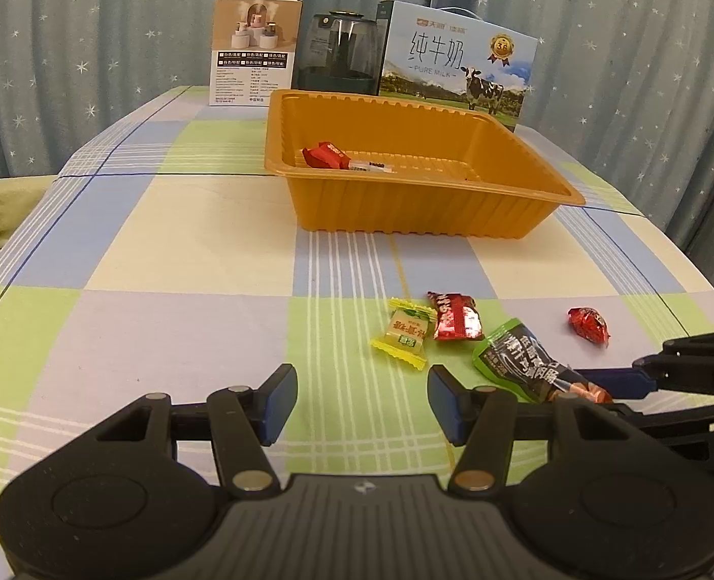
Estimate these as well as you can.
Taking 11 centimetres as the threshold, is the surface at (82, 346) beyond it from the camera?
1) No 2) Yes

2

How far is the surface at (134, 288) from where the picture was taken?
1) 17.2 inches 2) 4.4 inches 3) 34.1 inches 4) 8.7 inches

4

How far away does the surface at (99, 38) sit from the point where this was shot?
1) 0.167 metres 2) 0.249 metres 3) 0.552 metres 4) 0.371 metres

3

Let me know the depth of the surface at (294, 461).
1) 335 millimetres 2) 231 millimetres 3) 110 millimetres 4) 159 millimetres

4

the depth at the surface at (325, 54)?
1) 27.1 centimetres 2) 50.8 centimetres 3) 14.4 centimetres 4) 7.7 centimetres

2

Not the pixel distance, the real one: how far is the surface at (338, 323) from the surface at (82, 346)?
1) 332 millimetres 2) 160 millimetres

2

